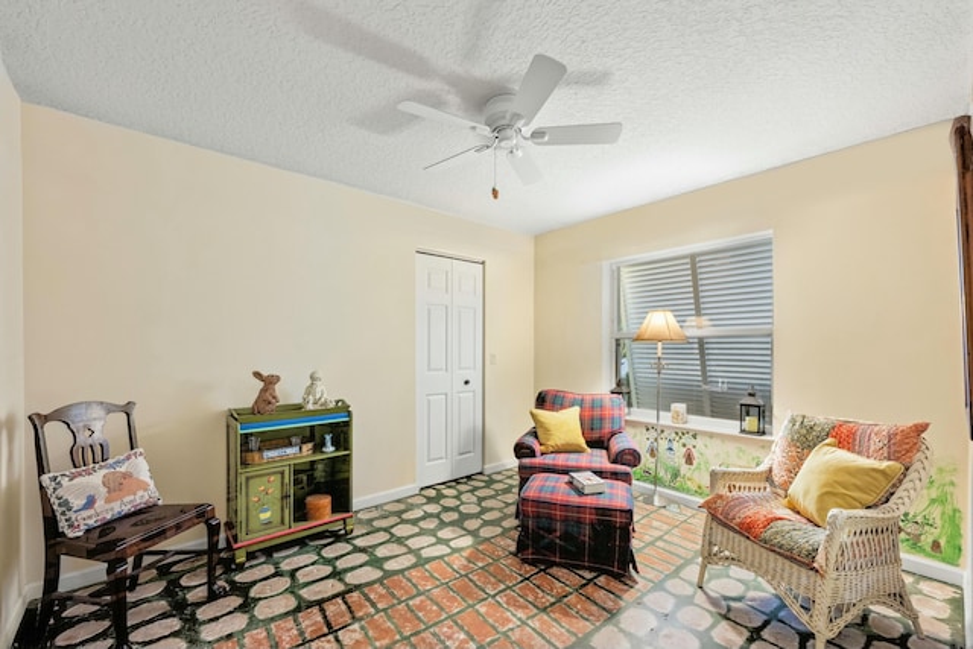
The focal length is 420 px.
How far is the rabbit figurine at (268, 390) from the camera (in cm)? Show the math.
Opposite edges: (260, 371), (260, 414)
Actual span ≈ 27.3 cm
Span in the image = 414 - 371 = 43 px
Distance from the camera = focal length · actual span / span in the image = 420 · 27.3 / 43 = 266.7 cm
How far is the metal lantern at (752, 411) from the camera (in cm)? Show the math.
Opposite edges: (751, 388), (752, 434)
Actual span ≈ 34.5 cm
Span in the image = √((752 - 751)² + (434 - 388)²) = 46 px
Distance from the camera = focal length · actual span / span in the image = 420 · 34.5 / 46 = 315.0 cm
